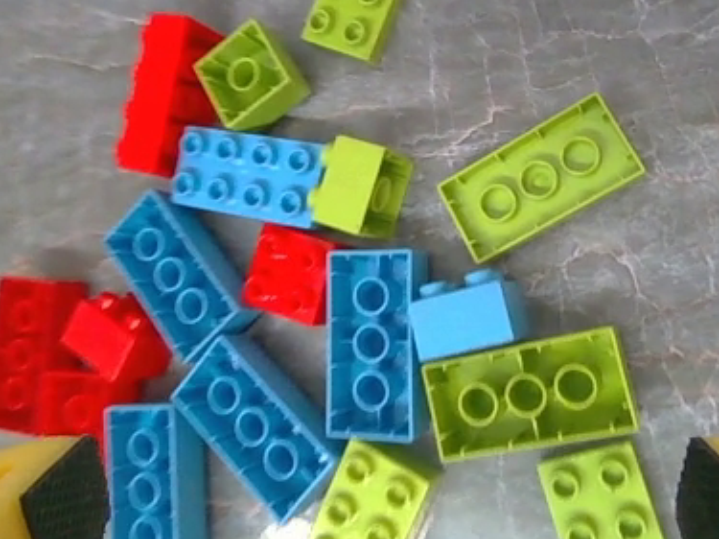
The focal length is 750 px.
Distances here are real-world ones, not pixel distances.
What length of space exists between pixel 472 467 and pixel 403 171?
109mm

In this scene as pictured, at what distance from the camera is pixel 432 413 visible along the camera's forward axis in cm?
25.2

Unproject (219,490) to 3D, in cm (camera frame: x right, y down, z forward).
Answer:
(-5.5, 8.6, 30.9)

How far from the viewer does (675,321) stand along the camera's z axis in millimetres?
245

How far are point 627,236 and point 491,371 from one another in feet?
0.212

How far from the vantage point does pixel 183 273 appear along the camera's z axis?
0.292m

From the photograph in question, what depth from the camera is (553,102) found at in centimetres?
26.2

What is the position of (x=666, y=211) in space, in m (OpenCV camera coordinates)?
(0.103, -0.019, 0.246)

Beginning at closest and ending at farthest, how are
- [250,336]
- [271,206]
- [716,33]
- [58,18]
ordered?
[716,33] → [271,206] → [250,336] → [58,18]

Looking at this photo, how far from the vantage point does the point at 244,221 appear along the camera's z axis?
30.7 centimetres

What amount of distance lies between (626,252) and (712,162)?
4.1 cm

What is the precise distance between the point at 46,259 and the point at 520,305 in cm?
22.0

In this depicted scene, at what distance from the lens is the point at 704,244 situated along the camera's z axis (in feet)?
0.792

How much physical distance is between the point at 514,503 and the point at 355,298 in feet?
0.291

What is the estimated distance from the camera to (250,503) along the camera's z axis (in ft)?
0.996

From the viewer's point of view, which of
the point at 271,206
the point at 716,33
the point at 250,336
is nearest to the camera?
the point at 716,33

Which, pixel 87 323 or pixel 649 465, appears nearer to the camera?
pixel 649 465

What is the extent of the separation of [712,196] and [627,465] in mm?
91

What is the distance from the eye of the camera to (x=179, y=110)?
29.7cm

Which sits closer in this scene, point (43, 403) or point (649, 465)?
point (649, 465)

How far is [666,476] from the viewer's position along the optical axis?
24.5cm

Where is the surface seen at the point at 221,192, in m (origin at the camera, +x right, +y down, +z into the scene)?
(-0.053, -0.030, 0.291)

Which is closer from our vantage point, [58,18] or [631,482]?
[631,482]
